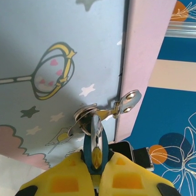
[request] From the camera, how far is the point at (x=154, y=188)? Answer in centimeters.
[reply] approx. 6.0 cm
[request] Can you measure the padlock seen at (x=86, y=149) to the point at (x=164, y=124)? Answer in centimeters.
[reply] approx. 58.9 cm
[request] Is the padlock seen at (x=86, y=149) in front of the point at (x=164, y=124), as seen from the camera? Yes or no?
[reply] yes
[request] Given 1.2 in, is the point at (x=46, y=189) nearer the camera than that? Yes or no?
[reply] no
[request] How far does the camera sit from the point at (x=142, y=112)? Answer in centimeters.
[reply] approx. 63.7 cm
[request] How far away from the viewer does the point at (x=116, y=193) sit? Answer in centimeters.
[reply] approx. 5.9 cm
